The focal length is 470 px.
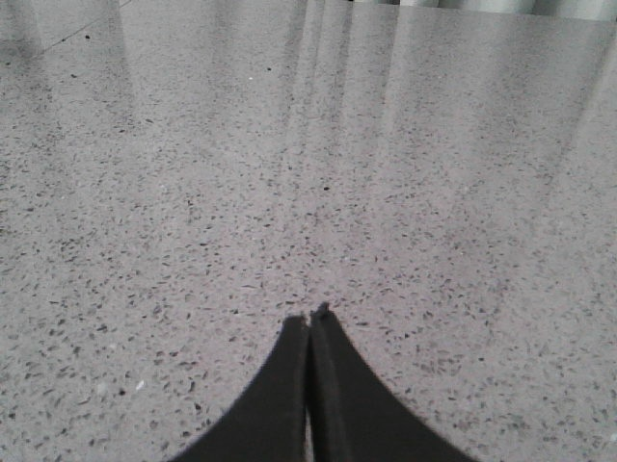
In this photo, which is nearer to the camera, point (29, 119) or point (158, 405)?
point (158, 405)

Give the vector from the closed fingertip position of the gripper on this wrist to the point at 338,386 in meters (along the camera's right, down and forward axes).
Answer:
(0.004, -0.004, -0.037)

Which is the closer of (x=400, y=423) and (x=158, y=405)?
(x=400, y=423)

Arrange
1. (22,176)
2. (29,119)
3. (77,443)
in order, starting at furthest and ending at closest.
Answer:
(29,119) > (22,176) > (77,443)

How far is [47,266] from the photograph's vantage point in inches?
7.53

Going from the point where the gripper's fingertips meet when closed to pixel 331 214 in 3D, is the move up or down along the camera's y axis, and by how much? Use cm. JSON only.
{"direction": "up", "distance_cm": 3.5}

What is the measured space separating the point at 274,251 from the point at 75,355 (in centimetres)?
8.4

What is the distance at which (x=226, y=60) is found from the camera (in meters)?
0.40

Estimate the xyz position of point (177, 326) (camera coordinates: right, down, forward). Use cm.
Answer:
(-4.8, 3.8, 17.0)

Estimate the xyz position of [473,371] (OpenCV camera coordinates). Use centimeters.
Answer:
(5.5, 5.1, 16.2)

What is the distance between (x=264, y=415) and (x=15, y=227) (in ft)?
0.61

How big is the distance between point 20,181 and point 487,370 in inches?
9.04

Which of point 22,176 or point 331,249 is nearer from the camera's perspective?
point 331,249

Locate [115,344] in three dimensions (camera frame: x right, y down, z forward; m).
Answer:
(-0.068, 0.042, 0.163)

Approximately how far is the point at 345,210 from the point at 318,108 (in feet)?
0.40

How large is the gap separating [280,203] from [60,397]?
0.408ft

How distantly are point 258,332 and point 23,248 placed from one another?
10.9 cm

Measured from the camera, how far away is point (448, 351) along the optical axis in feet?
0.55

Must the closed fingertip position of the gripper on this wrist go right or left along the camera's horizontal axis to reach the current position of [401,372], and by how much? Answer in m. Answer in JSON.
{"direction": "right", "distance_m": 0.030}

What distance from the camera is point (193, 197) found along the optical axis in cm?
23.5

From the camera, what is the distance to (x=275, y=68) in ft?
1.27

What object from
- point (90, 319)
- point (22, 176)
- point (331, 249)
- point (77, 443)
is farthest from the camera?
point (22, 176)

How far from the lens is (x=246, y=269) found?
0.20m

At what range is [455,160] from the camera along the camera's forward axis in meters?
0.28

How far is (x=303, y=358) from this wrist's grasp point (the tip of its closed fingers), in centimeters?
2.8

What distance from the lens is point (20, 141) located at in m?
0.27

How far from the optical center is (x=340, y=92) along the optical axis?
13.92 inches
